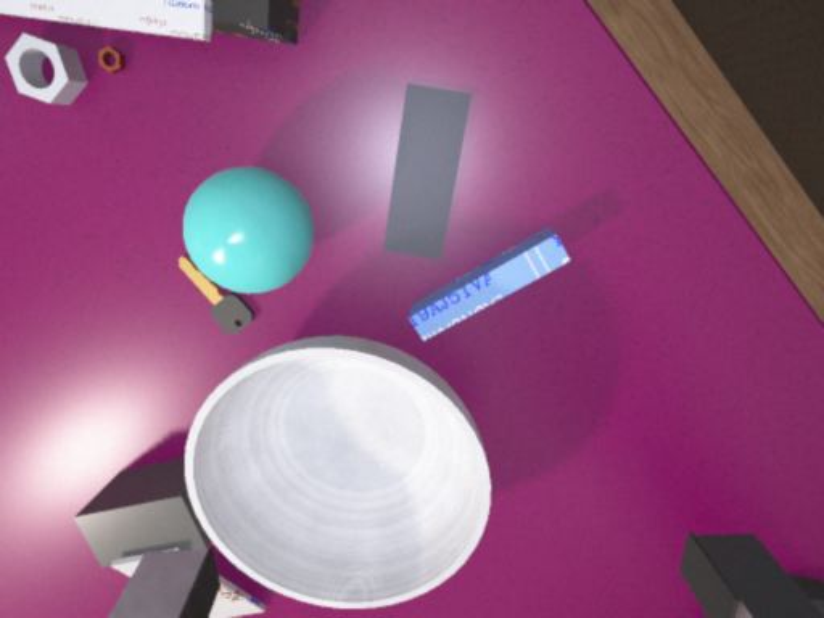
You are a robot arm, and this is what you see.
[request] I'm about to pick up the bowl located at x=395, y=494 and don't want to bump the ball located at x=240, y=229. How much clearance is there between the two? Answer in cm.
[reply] 2.6
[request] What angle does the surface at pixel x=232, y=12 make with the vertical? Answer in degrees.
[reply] 90
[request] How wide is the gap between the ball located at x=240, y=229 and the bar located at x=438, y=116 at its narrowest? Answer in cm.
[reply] 3.5
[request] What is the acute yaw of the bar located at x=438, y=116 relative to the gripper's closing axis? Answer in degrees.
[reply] 80
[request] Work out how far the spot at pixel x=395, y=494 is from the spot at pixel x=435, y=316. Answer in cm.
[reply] 12.0
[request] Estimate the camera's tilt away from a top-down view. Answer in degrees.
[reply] 19
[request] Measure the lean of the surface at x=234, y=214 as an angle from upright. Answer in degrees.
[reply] 65
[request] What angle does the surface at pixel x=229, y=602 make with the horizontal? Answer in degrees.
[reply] 26
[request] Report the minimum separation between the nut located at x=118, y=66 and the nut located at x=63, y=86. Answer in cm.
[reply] 1.2
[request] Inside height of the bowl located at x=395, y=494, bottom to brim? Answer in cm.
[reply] 5.1
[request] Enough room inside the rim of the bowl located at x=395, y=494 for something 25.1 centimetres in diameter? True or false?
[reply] False.
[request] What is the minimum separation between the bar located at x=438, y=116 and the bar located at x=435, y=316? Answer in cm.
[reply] 1.3
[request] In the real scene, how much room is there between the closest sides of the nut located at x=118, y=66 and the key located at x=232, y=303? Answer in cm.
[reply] 9.0
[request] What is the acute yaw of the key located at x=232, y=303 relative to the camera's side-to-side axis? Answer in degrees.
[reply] 52
